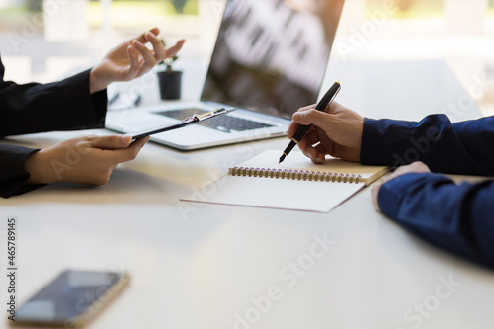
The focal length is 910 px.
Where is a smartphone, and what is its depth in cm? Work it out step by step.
Location: (71, 298)
Endpoints: (16, 320), (129, 277)
Size in pixels = √((129 − 16)² + (320 − 277)²) = 121 px
Actual size ≈ 12.1 cm
Depth = focal length × actual size / size in pixels = 910 × 12.1 / 121 = 91.0 cm
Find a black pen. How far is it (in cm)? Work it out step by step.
Location: (305, 127)
Endpoints: (278, 163), (339, 83)
Size in pixels = √((339 − 278)² + (163 − 83)²) = 101 px
Actual size ≈ 14.5 cm
Depth = focal length × actual size / size in pixels = 910 × 14.5 / 101 = 130.6 cm
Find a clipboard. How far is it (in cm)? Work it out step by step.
Location: (182, 123)
Endpoints: (127, 134), (235, 108)
Size in pixels = √((235 − 127)² + (134 − 108)²) = 111 px
Actual size ≈ 14.8 cm
Depth = focal length × actual size / size in pixels = 910 × 14.8 / 111 = 121.3 cm
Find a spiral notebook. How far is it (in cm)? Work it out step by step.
Location: (289, 184)
Endpoints: (183, 198), (388, 170)
Size in pixels = √((388 − 183)² + (198 − 170)²) = 207 px
Actual size ≈ 27.7 cm
Depth = focal length × actual size / size in pixels = 910 × 27.7 / 207 = 121.8 cm
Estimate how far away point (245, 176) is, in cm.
125.6
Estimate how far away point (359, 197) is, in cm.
117.4
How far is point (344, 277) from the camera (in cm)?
96.5
